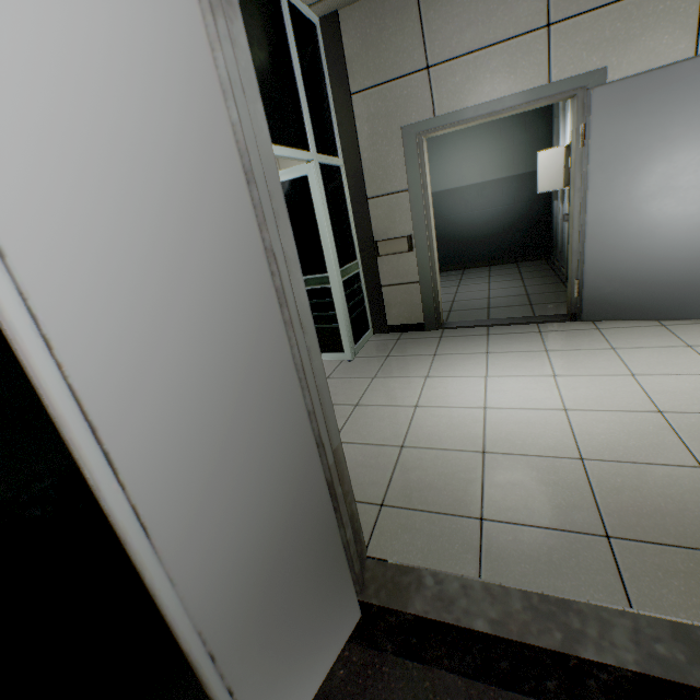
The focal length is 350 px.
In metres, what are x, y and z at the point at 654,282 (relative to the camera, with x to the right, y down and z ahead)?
(2.76, -0.61, 3.17)

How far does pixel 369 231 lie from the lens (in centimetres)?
405

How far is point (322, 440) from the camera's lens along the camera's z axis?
1.20 meters

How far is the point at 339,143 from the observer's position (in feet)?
12.4

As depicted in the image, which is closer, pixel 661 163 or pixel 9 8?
pixel 9 8

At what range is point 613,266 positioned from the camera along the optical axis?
10.8 ft

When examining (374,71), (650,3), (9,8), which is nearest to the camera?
(9,8)

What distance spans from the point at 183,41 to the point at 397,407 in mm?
2433

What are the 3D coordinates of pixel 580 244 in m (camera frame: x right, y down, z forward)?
(2.23, -1.02, 3.39)

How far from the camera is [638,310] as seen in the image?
3312mm

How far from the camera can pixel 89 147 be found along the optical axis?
583 mm

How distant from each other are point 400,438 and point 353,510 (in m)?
0.95

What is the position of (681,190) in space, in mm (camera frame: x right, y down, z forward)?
(2710, -1299, 2857)

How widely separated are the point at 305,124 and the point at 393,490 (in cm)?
311

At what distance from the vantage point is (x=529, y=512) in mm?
1663

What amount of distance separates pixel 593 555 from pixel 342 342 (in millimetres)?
2754

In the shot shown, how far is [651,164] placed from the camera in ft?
9.46

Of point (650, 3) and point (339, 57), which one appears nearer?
point (650, 3)

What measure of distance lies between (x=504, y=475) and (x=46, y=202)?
6.90 ft

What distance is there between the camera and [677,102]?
2682 mm

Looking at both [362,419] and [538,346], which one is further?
[538,346]

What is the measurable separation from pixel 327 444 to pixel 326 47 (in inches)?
159

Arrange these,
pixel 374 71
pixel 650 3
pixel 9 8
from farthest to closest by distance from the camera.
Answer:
pixel 374 71
pixel 650 3
pixel 9 8
